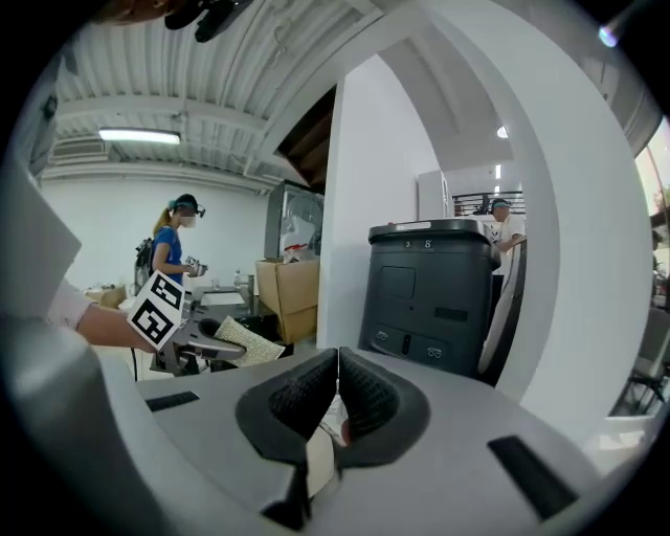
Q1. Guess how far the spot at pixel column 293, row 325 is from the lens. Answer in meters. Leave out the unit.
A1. 0.857

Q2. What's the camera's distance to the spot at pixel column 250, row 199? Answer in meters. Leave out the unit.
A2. 2.896

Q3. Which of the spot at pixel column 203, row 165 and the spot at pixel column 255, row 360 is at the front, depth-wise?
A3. spot at pixel column 255, row 360

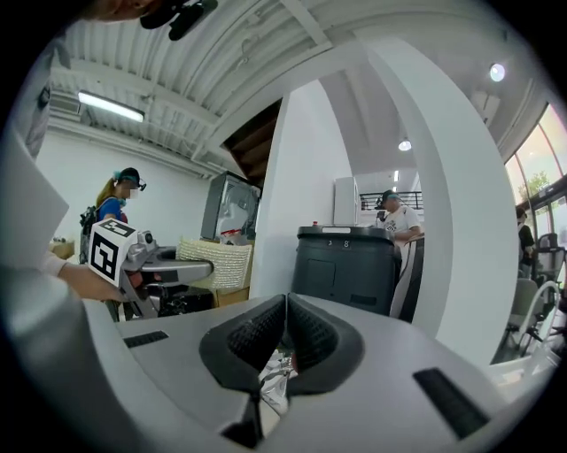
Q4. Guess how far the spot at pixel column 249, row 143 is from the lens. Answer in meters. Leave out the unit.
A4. 1.903

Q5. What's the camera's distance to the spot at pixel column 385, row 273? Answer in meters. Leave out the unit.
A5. 0.520

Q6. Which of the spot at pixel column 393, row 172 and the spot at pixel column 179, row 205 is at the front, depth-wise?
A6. spot at pixel column 179, row 205

